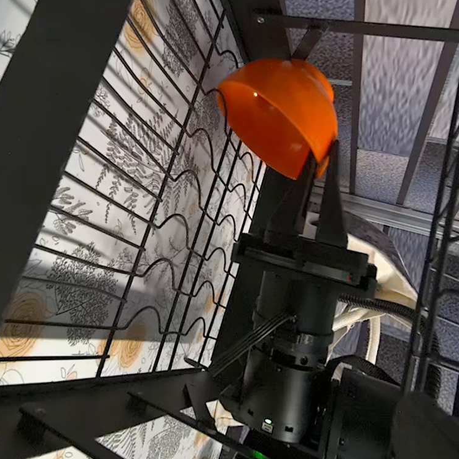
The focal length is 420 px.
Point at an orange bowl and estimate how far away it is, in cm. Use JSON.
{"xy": [276, 96], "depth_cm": 29.1}
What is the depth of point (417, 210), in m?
0.829
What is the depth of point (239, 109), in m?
0.358
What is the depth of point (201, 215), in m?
0.434
